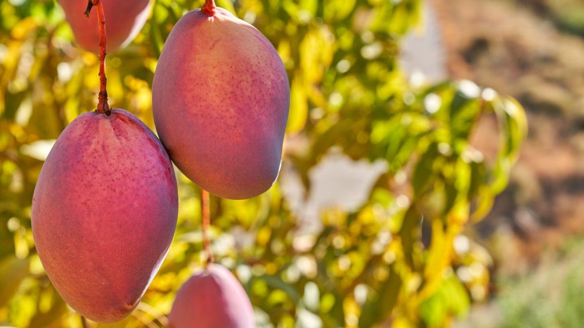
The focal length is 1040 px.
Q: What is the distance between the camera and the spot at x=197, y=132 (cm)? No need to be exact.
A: 61 centimeters, roughly.
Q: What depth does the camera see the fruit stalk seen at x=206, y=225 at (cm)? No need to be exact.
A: Close to 72 centimeters.
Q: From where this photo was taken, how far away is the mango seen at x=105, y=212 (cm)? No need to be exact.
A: It's 58 centimeters away.
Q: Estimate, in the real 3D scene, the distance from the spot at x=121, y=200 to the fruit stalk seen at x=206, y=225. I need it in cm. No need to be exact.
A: Somewhere around 14 centimeters.
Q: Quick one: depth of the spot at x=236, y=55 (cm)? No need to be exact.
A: I'd estimate 62 centimeters.
